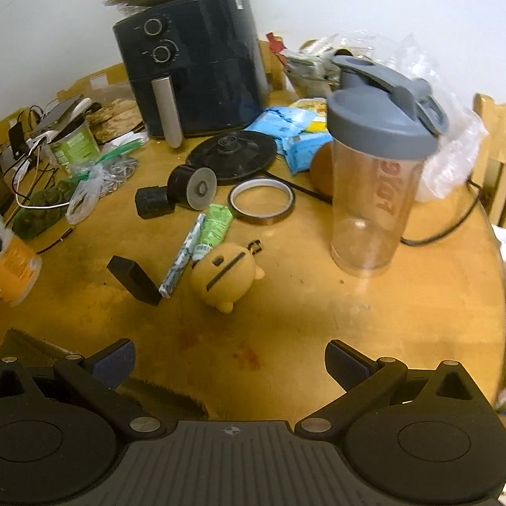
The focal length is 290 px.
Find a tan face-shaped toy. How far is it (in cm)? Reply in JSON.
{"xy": [226, 273], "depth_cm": 27.0}
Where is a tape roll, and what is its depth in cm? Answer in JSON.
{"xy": [192, 187], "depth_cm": 34.8}
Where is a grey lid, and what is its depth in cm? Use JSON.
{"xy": [382, 113], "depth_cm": 14.2}
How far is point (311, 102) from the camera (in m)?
0.429
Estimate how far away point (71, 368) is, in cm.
7.9
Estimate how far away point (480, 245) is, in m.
0.268
